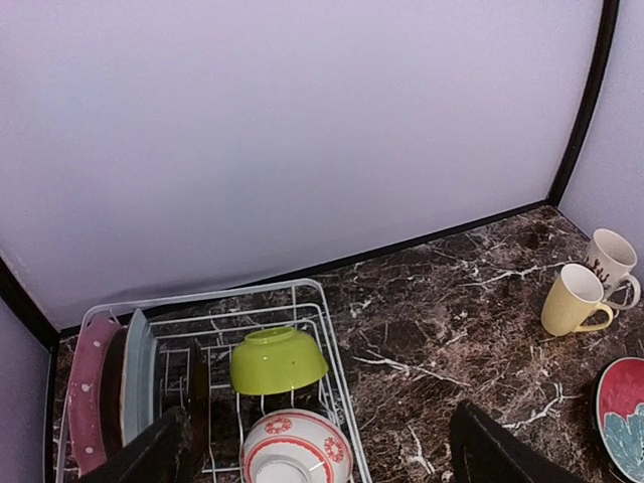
Is your hand currently to the right of the plain lime-green bowl at (280, 359)? True or false? Answer: True
Tell me: which way should the gripper move sideways to avoid the white bowl at (294, 445), left or right? Answer: Right
If the robot picked up the white bowl at (294, 445) and carried it over to the plain lime-green bowl at (280, 359), would it move up or down in the image? Answer: Up
